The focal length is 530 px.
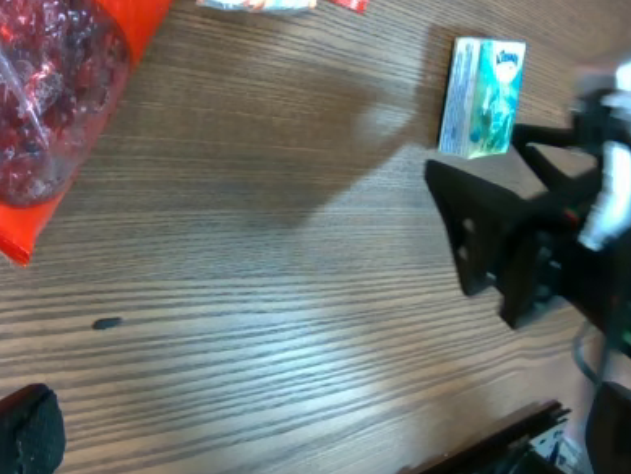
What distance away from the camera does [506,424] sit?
608 millimetres

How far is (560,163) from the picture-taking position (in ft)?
1.256

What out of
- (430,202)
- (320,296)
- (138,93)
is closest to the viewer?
(138,93)

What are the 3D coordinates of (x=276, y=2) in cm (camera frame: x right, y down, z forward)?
(-1.5, -9.2, 20.5)

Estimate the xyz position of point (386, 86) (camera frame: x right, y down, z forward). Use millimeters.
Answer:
(42, -88, 305)

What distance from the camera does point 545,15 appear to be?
1.233ft

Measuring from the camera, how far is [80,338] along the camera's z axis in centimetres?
24.5

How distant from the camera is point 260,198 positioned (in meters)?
0.279

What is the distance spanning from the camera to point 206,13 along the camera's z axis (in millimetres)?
226

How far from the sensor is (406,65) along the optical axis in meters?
0.309

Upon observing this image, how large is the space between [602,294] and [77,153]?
22.2 cm

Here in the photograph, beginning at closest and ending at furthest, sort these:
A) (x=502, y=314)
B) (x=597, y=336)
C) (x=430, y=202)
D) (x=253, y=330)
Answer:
(x=502, y=314)
(x=253, y=330)
(x=430, y=202)
(x=597, y=336)

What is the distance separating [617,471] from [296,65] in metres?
0.225

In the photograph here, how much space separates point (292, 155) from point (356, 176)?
51 mm

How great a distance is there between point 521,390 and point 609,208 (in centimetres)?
43.4

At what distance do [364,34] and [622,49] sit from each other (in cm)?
31.5

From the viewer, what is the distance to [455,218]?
0.933 feet

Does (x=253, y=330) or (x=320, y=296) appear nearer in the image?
(x=253, y=330)

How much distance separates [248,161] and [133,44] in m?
0.098

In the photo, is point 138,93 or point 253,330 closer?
point 138,93

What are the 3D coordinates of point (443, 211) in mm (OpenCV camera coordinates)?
(71, -14, 290)

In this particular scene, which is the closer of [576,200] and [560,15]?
[576,200]

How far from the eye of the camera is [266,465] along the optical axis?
362 mm
